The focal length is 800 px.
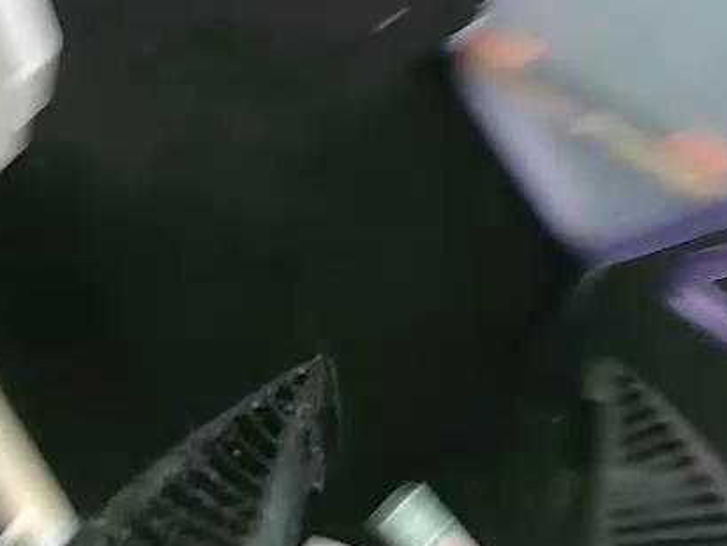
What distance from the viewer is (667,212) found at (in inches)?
11.42

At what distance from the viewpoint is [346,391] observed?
0.30 meters

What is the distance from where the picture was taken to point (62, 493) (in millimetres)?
257

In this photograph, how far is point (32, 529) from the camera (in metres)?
0.25

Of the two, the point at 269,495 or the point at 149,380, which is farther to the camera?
the point at 149,380

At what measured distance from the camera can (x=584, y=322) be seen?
360mm

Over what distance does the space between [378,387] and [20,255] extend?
0.13m

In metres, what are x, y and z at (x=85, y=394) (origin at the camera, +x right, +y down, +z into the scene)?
(-0.089, 0.039, 0.264)

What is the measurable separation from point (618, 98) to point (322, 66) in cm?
11.9

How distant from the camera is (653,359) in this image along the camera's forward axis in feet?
1.23

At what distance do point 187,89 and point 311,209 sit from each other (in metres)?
0.06

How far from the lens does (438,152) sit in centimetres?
34.2

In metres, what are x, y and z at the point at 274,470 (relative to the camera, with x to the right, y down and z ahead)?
(-0.011, 0.025, 0.105)

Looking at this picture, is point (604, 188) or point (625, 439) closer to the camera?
point (625, 439)

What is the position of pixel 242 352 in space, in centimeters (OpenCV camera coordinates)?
(-4.3, 2.8, 28.9)

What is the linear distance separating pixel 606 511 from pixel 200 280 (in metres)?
0.22

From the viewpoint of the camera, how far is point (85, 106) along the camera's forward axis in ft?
0.92

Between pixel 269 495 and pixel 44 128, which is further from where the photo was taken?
pixel 44 128

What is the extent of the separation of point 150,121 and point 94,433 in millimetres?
109

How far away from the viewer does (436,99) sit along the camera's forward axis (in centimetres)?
34.7

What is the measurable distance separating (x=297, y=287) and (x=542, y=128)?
119mm
